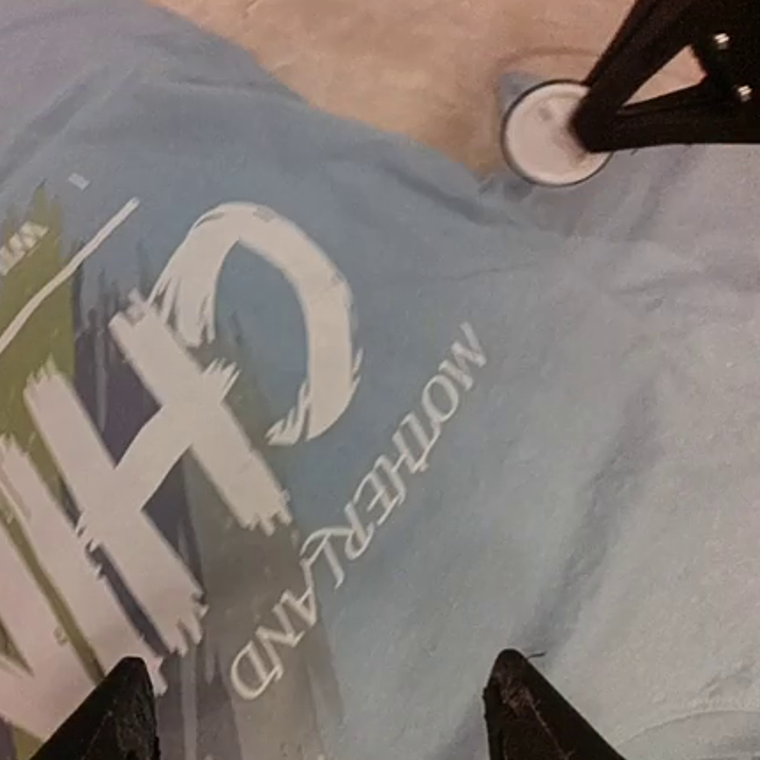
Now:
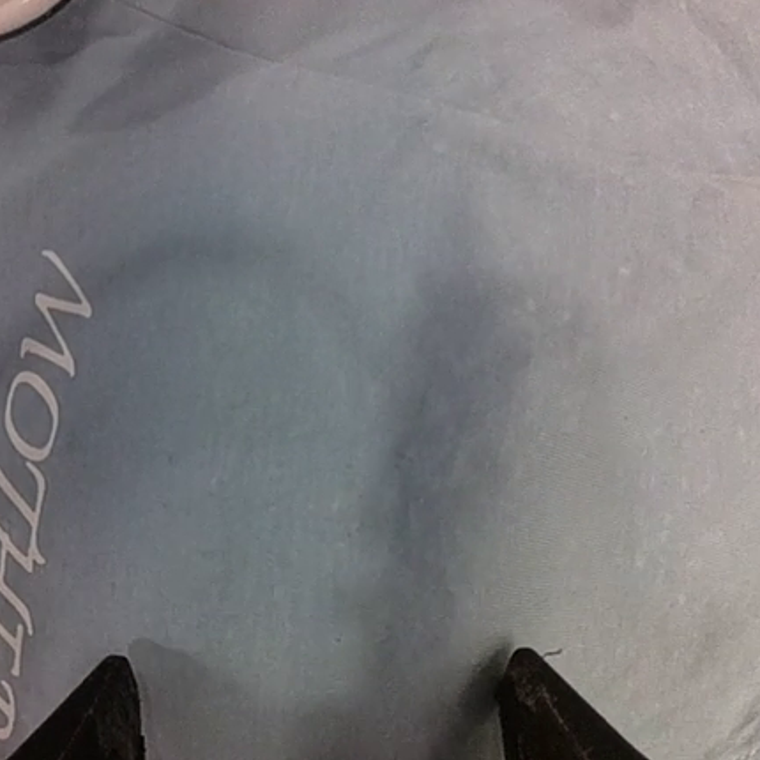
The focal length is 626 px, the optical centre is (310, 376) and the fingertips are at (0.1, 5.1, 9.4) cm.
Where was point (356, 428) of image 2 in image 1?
[580, 462]
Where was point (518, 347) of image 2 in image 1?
[656, 451]
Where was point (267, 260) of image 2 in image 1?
[567, 376]
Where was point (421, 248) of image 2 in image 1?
[629, 395]
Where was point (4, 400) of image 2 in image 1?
[424, 385]
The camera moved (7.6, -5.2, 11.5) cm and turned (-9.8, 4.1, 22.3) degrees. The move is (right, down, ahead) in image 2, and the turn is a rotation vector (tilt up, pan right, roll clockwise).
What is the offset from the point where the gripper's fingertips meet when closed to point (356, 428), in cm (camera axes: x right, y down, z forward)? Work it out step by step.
Match in image 1: (580, 462)
Lens distortion: significant, but it mostly cancels in the depth
Without the rotation = (580, 462) rotated by (9.8, -4.1, -22.3) degrees = (522, 258)
Disparity in y = 258 − 428 = -170 px
Pixels from centre = 258 − 376 = -118 px
Depth = (focal length × move down − pixels from centre × move ahead) / disparity = (626 × (-5.2) − (-118) × 11.5) / (-170) = (-3255.2 − (-1357)) / (-170) = -1898.2 / (-170) = 11.2 cm
Right of the camera = (x − centre x) × depth / focal length = (356 − 310) × 11.2 / 626 = 0.8 cm
Down from the camera = (y − centre y) × depth / focal length = (428 − 376) × 11.2 / 626 = 0.9 cm
From the fingertips = (right, down, depth) − fingertips = (0.8, 0.9, 11.2) − (0.1, 5.1, 9.4) = (0.7, -4.2, 1.8) cm
If I closed now, would that point be between the fingertips? no
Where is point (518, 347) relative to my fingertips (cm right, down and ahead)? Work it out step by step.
Match in image 1: (656, 451)
Lens distortion: too large to triangulate
Depth by eye ≈ 10.9 cm
Right of the camera ≈ 3.8 cm
Down from the camera ≈ -0.5 cm
From the fingertips = (right, down, depth) − fingertips = (3.8, -0.5, 10.9) − (0.1, 5.1, 9.4) = (3.7, -5.6, 1.5) cm
If I closed now, would that point be between the fingertips? no
